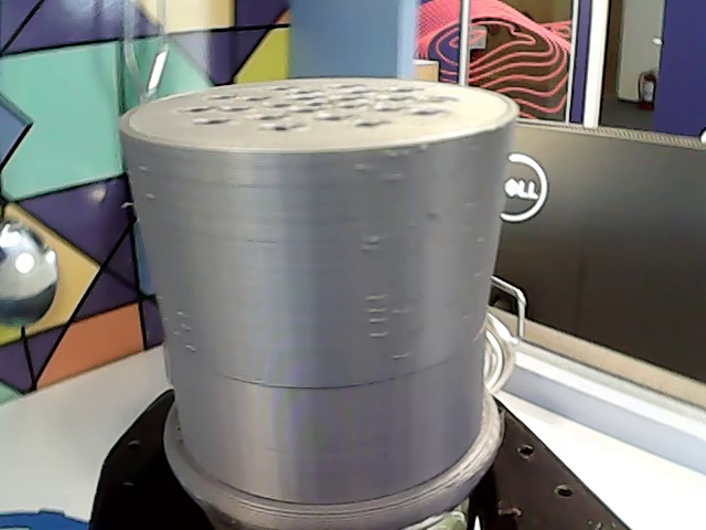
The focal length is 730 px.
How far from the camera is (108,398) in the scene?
25.6 centimetres

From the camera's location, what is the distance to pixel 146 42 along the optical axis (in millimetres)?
252

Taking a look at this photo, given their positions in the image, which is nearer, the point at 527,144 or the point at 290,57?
the point at 290,57

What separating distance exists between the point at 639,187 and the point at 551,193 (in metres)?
0.063

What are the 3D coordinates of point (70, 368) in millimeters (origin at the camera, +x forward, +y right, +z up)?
(265, -116, -40)

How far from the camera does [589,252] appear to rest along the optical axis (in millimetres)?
520

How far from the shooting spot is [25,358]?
251mm

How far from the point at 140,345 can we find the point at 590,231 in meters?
0.343

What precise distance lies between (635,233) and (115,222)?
14.38 inches

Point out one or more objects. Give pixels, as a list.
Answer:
- shaker (331, 276)

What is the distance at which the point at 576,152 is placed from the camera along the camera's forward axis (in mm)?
509

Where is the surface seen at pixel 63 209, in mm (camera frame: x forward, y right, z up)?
(247, -110, 18)

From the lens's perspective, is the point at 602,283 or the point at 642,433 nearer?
the point at 642,433

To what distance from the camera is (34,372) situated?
0.255 meters

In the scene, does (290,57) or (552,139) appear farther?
(552,139)

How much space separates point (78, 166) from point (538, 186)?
358mm

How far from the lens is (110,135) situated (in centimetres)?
25.3

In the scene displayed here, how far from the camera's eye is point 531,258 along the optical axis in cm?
54.5
